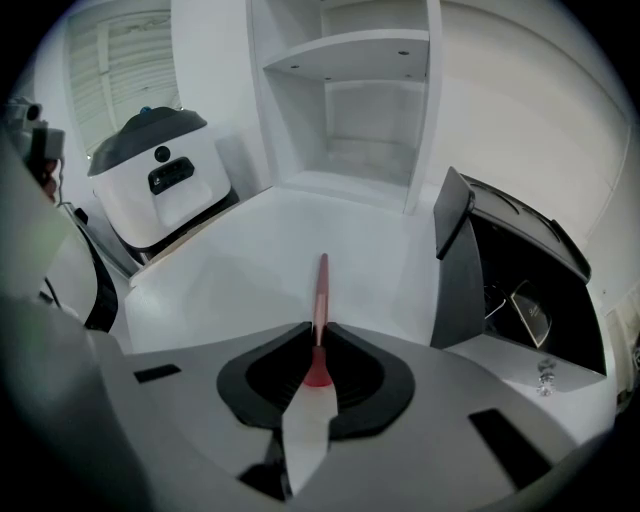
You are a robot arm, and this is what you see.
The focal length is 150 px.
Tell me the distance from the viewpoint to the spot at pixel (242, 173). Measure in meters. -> 0.709 meters
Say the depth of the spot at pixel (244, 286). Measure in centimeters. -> 14.3 centimeters
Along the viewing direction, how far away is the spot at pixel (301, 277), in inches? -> 5.8 inches
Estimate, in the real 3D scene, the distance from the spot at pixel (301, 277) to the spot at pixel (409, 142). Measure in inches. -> 16.6 inches
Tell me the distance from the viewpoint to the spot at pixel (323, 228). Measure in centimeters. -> 20.3 centimeters
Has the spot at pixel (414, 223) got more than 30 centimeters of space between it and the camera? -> no
